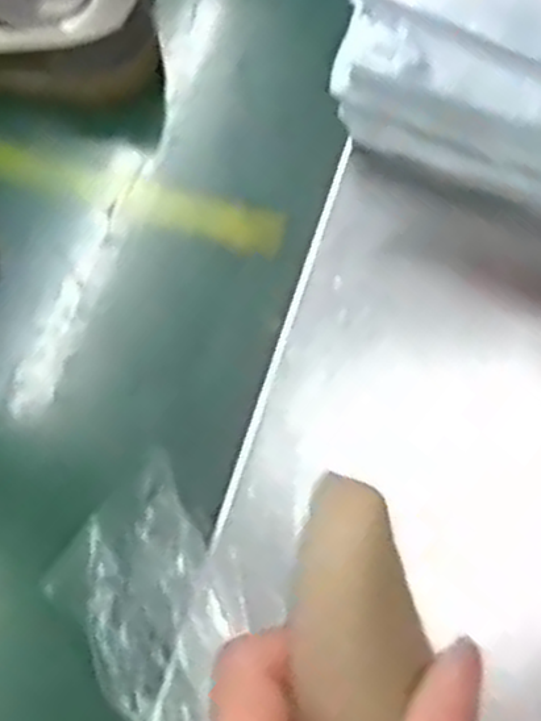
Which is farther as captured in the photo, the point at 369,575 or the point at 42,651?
the point at 42,651

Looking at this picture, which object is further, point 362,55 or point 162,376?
point 162,376

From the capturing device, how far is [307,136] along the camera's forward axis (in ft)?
2.204

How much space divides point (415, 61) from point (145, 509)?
274mm

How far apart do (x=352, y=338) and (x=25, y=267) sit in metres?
0.211

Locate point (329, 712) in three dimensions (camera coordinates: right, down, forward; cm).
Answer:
(1.5, 8.6, 25.7)

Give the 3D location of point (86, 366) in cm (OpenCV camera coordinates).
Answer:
(-10.7, 0.2, 59.1)

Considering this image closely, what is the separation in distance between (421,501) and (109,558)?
17.1 centimetres

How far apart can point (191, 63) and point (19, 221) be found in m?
0.159

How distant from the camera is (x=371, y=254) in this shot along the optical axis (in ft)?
1.905

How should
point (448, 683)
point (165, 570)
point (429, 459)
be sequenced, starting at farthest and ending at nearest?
point (429, 459), point (165, 570), point (448, 683)

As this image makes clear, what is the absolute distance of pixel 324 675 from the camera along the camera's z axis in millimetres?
258

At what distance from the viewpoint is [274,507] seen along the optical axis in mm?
541

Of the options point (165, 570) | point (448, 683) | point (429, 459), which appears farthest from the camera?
point (429, 459)

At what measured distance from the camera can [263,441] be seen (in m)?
0.552

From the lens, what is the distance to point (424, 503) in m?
0.562

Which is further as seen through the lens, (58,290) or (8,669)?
(58,290)

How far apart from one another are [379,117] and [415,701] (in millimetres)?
371

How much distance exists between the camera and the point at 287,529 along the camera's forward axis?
1.771 ft

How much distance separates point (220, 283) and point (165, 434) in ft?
0.330

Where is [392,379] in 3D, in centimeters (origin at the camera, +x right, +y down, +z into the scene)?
(7.1, 1.0, 57.6)

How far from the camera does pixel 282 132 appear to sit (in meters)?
0.656

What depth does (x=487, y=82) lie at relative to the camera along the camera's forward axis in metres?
0.510
